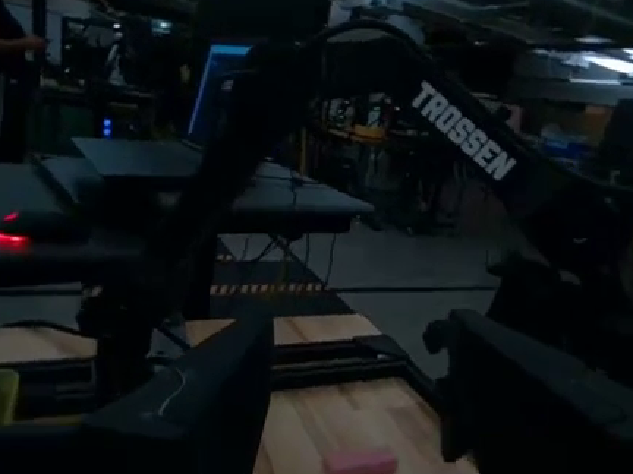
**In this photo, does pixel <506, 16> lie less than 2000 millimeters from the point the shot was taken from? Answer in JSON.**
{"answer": false}

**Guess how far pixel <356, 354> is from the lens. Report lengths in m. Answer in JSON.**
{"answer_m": 0.664}

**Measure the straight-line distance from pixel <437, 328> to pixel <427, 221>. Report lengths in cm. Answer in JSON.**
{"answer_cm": 443.5}

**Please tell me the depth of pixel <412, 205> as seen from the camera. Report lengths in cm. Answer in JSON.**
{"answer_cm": 482.6}

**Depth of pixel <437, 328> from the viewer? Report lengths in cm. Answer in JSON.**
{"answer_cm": 47.1}

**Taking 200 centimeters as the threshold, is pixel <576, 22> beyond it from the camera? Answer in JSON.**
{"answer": true}

